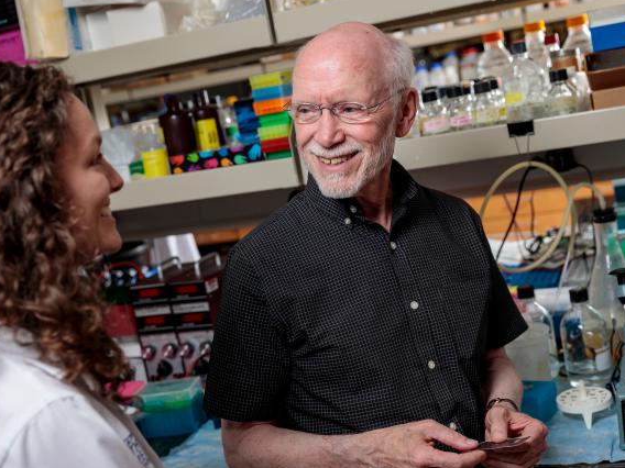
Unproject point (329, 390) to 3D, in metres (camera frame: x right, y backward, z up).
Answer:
(0.03, -1.72, -0.31)

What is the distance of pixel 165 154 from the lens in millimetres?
2558

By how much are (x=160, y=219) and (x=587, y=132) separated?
157 cm

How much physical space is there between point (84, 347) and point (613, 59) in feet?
5.45

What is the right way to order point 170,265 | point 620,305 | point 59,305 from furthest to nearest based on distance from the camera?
point 170,265 > point 620,305 > point 59,305

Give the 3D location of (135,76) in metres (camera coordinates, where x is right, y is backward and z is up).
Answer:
(-0.55, -2.69, 0.49)

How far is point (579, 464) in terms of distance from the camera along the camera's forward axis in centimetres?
180

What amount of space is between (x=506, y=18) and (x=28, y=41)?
2.83m

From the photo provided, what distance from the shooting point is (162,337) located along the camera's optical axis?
263cm

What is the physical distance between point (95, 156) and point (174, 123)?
1.36 m

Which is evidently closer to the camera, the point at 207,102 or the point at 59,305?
the point at 59,305

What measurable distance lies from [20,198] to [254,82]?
143cm

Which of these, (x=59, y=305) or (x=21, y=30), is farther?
(x=21, y=30)

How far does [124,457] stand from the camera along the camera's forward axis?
40.8 inches

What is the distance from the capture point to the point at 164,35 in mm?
2484

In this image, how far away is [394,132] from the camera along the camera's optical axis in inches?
72.6

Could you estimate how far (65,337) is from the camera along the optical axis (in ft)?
3.35

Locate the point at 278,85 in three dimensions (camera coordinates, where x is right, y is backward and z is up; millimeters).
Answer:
(-91, -2349, 407)

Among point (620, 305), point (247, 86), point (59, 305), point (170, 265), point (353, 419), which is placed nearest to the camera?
point (59, 305)

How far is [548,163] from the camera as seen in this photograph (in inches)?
101

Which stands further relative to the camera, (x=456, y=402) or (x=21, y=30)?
(x=21, y=30)

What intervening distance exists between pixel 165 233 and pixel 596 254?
1516 millimetres

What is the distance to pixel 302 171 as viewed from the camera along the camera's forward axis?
238cm
